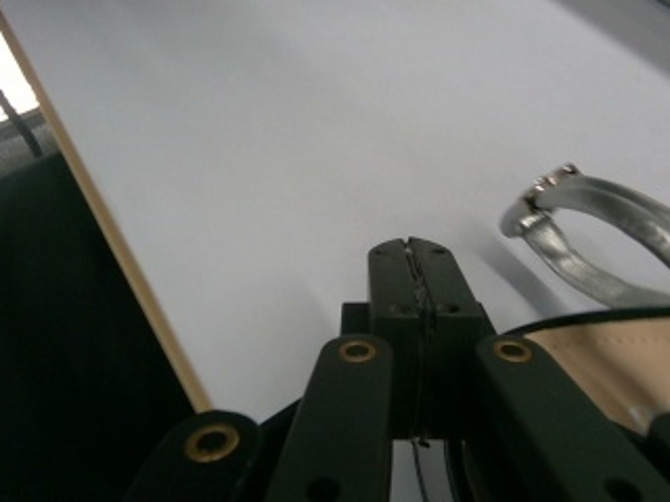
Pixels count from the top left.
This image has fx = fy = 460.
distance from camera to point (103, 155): 0.189 m.
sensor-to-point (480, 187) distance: 0.174 m.
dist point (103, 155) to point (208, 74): 0.058 m.
